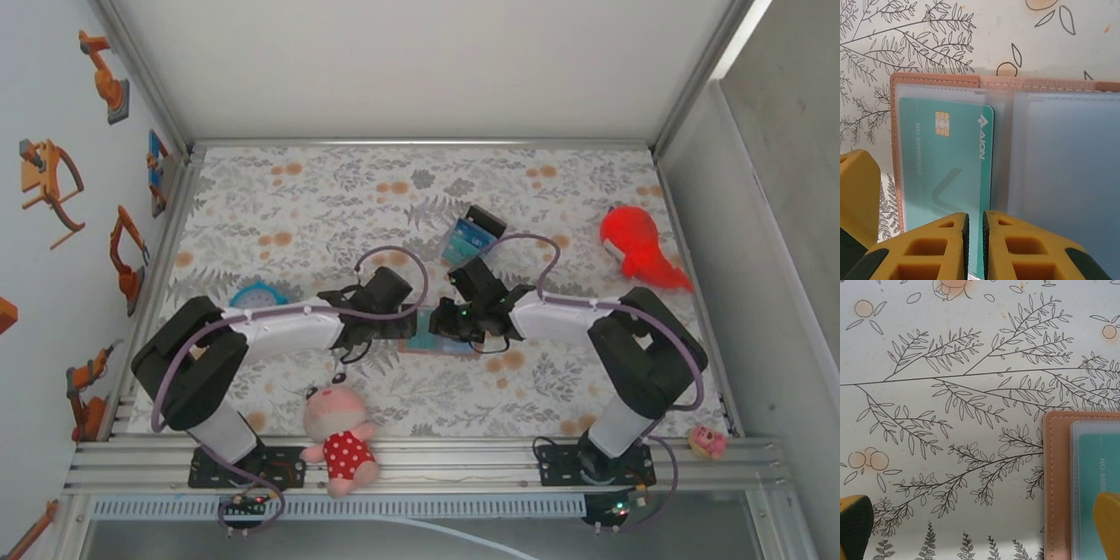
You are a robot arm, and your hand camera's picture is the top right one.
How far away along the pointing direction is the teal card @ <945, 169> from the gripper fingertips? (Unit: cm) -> 2.6 cm.
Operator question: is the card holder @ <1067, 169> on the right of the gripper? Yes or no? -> Yes
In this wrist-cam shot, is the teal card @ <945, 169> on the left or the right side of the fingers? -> Left for the teal card @ <945, 169>.
